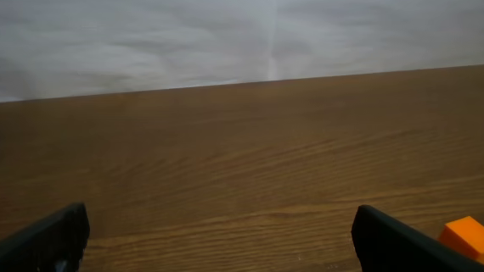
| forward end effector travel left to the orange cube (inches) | 3.4 |
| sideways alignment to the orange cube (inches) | right by 7.6 |
